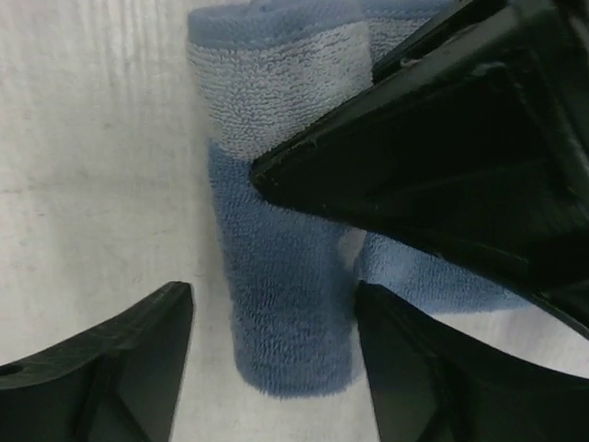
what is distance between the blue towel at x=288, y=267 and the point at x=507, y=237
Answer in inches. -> It's about 2.4 inches.
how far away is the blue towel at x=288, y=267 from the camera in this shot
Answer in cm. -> 13.6 centimetres or so.
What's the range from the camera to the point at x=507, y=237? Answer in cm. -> The point at x=507, y=237 sits about 11.1 centimetres away.
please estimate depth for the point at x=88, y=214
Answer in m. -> About 0.167 metres.
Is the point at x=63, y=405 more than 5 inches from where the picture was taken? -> No
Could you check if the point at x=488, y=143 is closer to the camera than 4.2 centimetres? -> No
